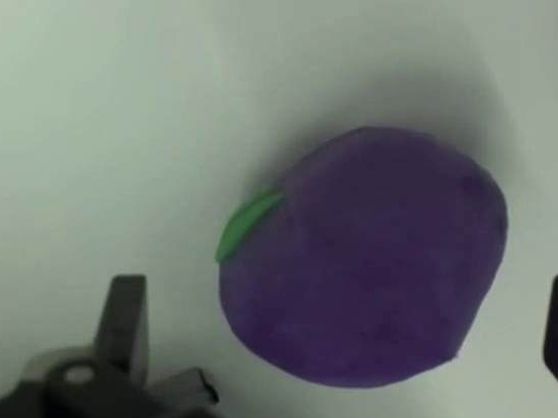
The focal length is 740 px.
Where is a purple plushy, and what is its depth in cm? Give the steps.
Location: (355, 274)
Edges: (300, 376), (435, 138)
Apparent size = sqrt((435 - 300)^2 + (376 - 138)^2) = 274 px
Physical size: about 7.7 cm
Depth = focal length * physical size / apparent size = 740 * 7.7 / 274 = 20.8 cm
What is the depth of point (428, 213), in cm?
19.7
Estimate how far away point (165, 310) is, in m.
0.27
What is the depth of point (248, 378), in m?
0.28
